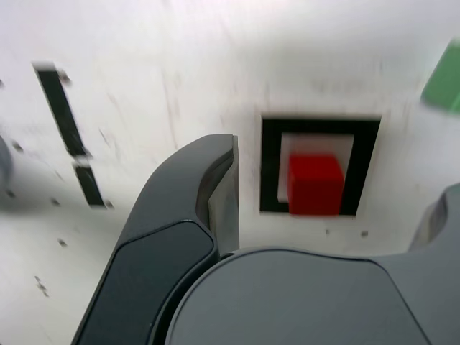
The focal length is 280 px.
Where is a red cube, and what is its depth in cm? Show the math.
Location: (315, 182)
Endpoints: (315, 155), (315, 215)
Apparent size = 215 - 155 = 60 px
Physical size ≈ 5.1 cm
Distance from the camera = focal length * physical size / apparent size = 280 * 5.1 / 60 = 23.8 cm
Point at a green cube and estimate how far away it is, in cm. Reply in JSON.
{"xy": [441, 93], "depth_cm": 20.4}
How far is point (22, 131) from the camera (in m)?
0.268
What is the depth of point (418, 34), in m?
0.188
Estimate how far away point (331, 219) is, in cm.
28.0
